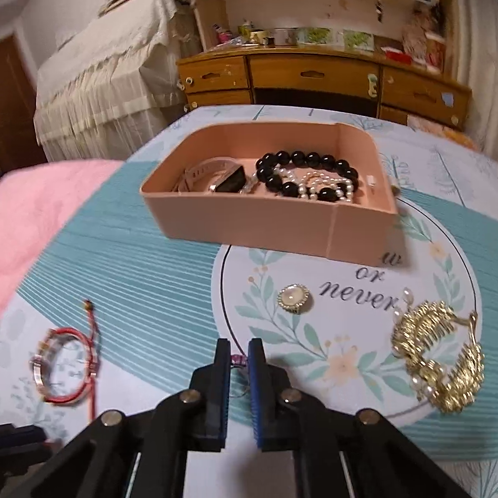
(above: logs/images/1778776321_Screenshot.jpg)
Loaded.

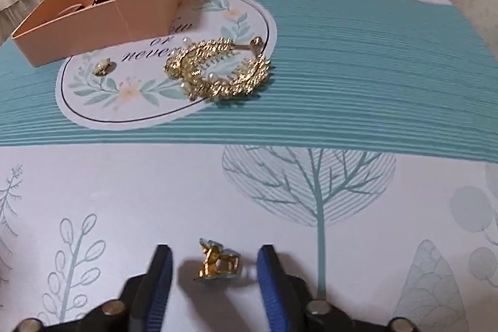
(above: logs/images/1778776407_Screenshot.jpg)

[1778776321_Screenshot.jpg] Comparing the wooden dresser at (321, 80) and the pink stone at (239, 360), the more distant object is the wooden dresser.
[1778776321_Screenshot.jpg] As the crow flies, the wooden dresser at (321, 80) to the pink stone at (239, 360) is 38.5 inches.
